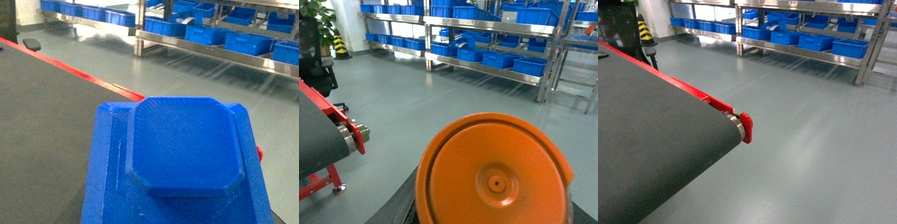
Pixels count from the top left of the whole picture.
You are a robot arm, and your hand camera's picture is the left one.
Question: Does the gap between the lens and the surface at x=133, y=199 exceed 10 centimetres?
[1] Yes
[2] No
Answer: [2]

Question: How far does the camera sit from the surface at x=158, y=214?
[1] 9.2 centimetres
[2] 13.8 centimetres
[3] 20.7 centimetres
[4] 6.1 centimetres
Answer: [4]

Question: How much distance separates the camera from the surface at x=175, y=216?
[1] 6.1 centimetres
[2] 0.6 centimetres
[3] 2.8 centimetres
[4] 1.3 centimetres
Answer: [1]

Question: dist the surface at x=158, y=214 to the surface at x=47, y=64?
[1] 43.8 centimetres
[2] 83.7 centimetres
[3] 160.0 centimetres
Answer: [2]

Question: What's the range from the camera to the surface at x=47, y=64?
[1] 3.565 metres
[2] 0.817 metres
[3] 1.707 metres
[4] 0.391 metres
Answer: [2]

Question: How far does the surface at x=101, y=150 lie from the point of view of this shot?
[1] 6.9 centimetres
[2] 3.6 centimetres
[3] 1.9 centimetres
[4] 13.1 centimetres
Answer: [1]

